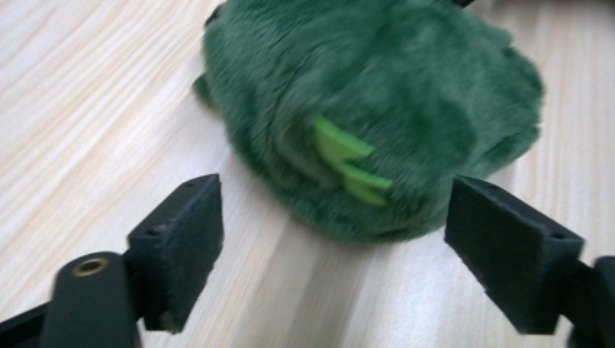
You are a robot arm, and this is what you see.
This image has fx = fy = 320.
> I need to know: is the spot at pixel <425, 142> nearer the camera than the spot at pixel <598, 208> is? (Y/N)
Y
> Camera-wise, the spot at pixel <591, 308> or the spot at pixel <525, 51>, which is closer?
the spot at pixel <591, 308>
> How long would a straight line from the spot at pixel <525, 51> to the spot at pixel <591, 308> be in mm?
~226 mm
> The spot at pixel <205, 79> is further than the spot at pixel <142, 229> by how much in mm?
~111 mm
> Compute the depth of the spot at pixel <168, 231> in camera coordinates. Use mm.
~66 mm
